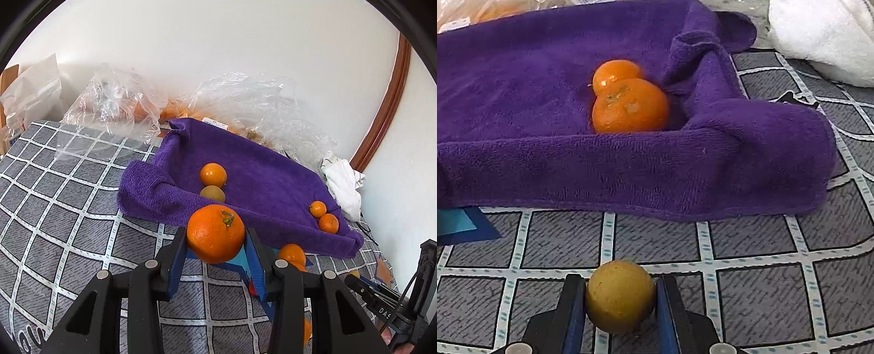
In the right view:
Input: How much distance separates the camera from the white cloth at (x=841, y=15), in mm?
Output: About 206 mm
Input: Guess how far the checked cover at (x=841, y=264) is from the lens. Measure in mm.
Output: About 134 mm
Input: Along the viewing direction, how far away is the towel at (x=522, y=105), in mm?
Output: About 234 mm
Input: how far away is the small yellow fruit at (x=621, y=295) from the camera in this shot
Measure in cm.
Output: About 10.3 cm
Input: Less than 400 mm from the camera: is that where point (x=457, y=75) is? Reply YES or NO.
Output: YES
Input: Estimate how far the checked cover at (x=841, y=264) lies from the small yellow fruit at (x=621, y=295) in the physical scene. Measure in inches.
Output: About 3.8 in
